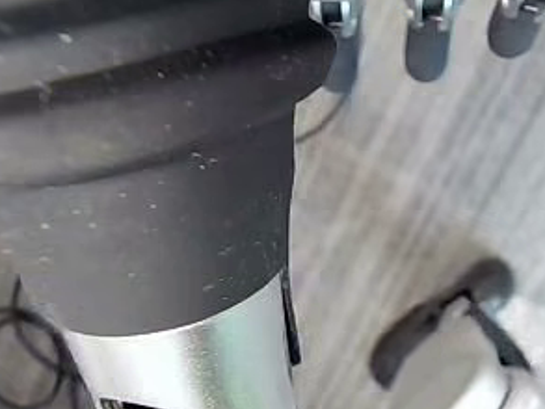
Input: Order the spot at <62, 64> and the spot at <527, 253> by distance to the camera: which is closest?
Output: The spot at <62, 64> is closer.
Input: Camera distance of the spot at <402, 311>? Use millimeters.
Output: Its depth is about 624 mm.
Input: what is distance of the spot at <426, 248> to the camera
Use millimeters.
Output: About 608 mm from the camera.
